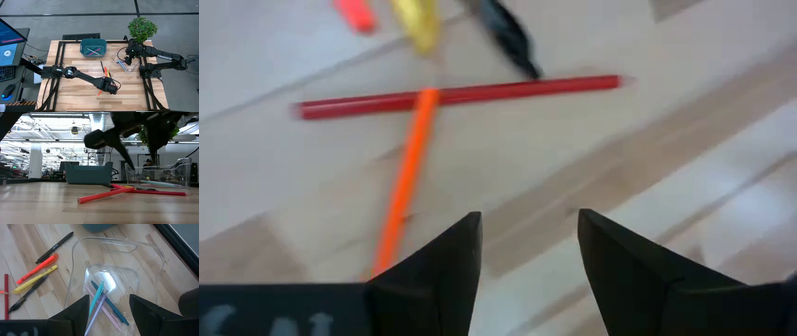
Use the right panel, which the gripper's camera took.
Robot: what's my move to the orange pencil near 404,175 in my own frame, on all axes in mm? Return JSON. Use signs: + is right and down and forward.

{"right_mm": -57, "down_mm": -4, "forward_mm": 40}

